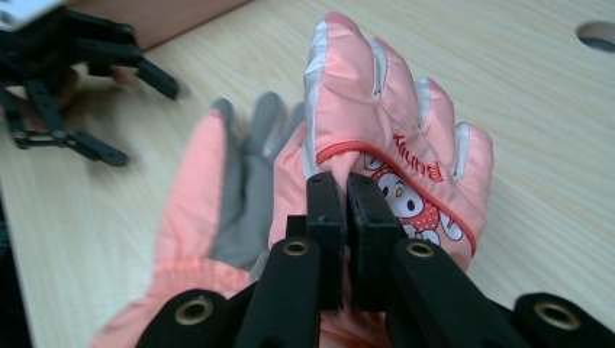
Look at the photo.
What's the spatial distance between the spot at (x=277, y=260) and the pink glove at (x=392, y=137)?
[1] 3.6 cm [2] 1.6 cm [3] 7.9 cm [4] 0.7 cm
[3] 7.9 cm
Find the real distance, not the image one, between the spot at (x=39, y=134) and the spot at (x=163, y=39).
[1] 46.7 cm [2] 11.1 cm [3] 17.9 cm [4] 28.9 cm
[3] 17.9 cm
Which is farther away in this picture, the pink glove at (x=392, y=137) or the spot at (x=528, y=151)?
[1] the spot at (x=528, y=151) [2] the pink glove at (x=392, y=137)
[1] the spot at (x=528, y=151)
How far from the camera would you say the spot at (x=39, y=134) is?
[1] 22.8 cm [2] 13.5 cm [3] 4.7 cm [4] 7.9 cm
[1] 22.8 cm
